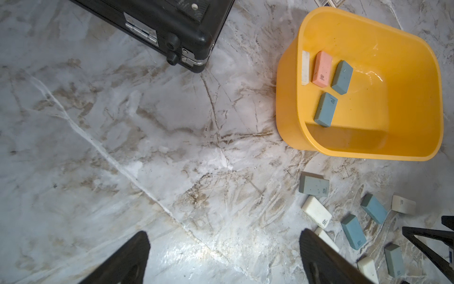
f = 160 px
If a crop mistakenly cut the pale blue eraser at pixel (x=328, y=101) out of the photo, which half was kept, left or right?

left

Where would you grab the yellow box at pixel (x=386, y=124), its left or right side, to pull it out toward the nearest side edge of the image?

right

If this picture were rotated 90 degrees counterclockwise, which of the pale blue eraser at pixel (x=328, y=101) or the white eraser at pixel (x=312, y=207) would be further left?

the pale blue eraser

